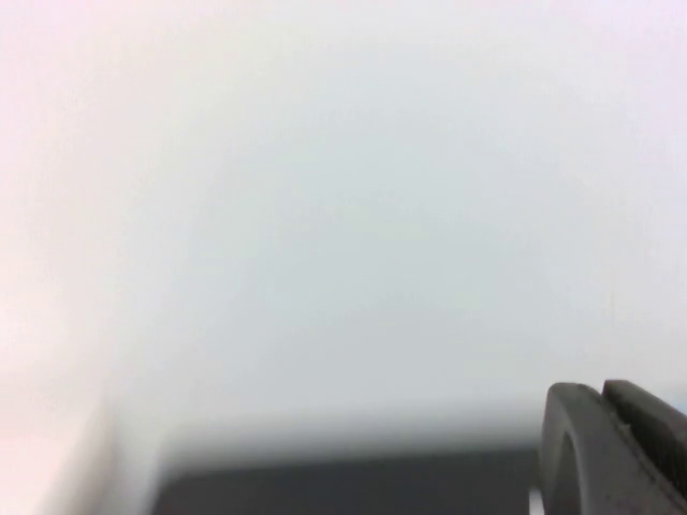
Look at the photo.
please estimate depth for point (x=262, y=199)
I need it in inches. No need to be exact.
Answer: Point (x=262, y=199) sits about 20 in away.
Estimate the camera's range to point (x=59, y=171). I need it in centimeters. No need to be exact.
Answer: The depth is 50 cm.
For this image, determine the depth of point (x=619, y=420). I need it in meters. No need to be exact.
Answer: 0.10 m, roughly.
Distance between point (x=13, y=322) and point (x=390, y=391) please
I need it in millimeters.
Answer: Straight line: 318 mm.
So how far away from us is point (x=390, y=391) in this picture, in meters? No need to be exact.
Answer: Maybe 0.57 m.
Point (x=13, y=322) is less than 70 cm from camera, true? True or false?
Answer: true
